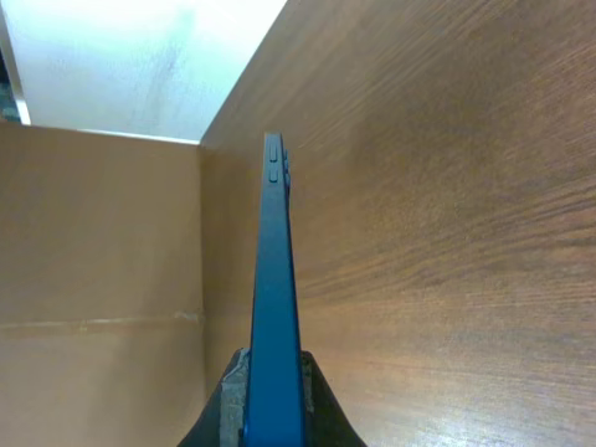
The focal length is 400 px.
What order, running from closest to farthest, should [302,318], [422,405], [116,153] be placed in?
[422,405] → [302,318] → [116,153]

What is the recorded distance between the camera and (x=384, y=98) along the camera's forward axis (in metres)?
0.38

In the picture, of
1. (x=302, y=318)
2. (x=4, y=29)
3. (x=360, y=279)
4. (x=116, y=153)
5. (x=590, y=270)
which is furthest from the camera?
(x=116, y=153)

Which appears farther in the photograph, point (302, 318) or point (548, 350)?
point (302, 318)

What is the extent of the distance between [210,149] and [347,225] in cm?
54.0

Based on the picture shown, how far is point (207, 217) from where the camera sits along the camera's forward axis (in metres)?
0.87

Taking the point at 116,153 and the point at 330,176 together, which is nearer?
the point at 330,176

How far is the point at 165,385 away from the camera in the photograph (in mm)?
810

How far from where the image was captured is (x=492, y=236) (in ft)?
0.89

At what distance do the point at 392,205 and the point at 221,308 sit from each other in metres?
0.49

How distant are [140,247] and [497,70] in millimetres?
760

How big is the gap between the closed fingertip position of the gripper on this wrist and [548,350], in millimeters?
208

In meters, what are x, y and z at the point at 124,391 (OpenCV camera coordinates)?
(-0.341, 0.331, 0.776)

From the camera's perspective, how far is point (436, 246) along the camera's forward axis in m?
0.31

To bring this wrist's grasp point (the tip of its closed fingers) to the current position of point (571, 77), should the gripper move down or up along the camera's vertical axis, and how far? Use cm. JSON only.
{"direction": "up", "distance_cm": 11.7}

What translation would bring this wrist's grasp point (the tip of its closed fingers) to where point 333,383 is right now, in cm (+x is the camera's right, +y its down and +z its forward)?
(4.1, 13.2, 32.8)

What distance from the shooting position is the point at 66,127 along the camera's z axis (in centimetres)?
83.2

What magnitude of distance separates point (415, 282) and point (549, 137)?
0.14 metres

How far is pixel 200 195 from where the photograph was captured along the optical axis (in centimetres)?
93.2

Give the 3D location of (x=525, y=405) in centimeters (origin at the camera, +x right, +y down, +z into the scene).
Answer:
(13.6, 10.9, 24.6)

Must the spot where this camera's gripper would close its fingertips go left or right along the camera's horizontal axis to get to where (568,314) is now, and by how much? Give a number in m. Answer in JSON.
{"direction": "right", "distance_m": 0.153}

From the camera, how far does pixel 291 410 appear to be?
6.7 cm

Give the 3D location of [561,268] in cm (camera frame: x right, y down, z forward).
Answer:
(14.9, 2.6, 23.2)

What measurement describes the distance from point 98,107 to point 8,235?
303 millimetres

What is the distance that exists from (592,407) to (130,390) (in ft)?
2.56

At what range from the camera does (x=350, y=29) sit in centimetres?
42.8

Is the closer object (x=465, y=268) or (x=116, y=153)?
(x=465, y=268)
